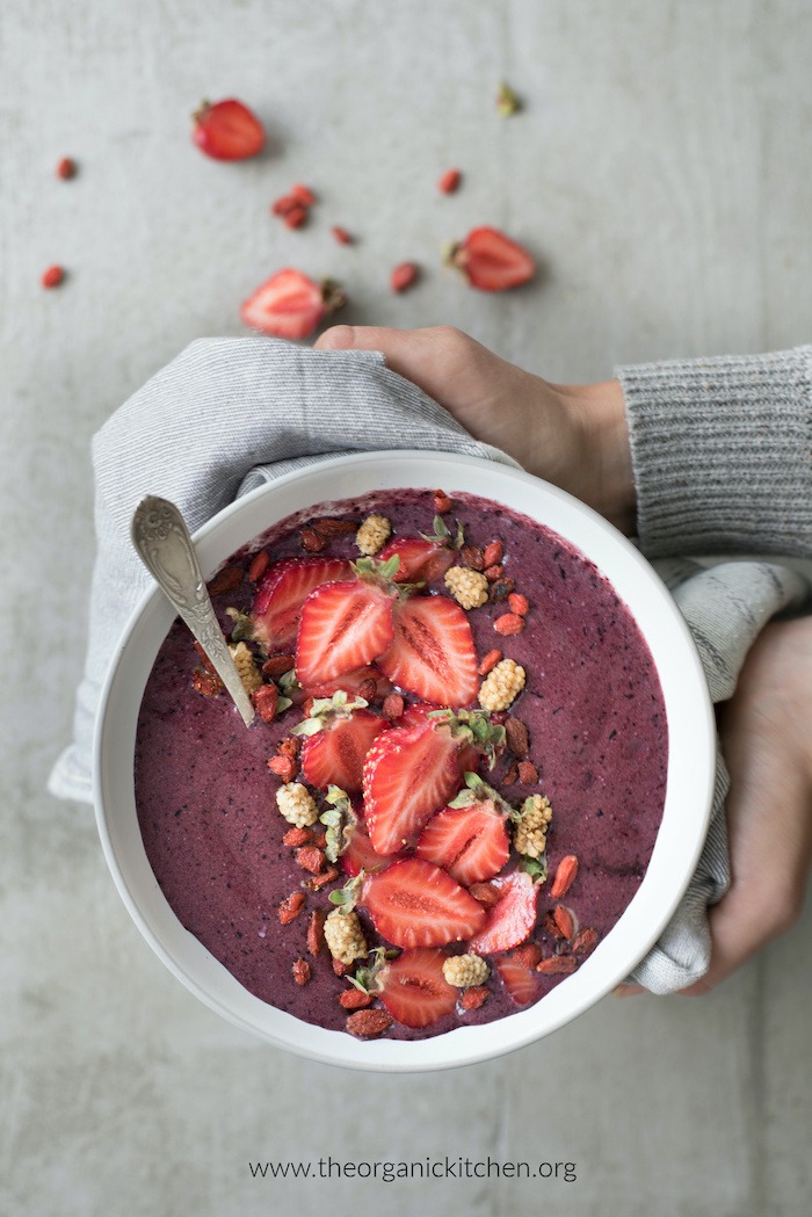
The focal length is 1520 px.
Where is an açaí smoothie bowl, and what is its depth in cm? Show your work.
Location: (405, 762)
Edges: (342, 1053), (473, 465)
Apparent size = √((473 − 342)² + (1053 − 465)²) = 602 px
Real size ≈ 16.3 cm
Depth = focal length × real size / apparent size = 1520 × 16.3 / 602 = 41.2 cm
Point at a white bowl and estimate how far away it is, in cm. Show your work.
Location: (679, 773)
Edges: (123, 890), (688, 642)
Apparent size = √((688 − 123)² + (890 − 642)²) = 617 px
Real size ≈ 16.3 cm
Depth = focal length × real size / apparent size = 1520 × 16.3 / 617 = 40.2 cm
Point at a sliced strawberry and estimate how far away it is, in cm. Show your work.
Location: (408, 781)
Edges: (376, 849), (434, 723)
Apparent size = √((434 − 376)² + (849 − 723)²) = 139 px
Real size ≈ 3.7 cm
Depth = focal length × real size / apparent size = 1520 × 3.7 / 139 = 40.5 cm
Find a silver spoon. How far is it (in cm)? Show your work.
Location: (186, 587)
Edges: (144, 499), (251, 723)
Apparent size = √((251 − 144)² + (723 − 499)²) = 248 px
Real size ≈ 6.2 cm
Depth = focal length × real size / apparent size = 1520 × 6.2 / 248 = 38.0 cm
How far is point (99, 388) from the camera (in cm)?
53.6
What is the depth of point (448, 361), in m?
0.461
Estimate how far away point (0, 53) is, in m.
0.534
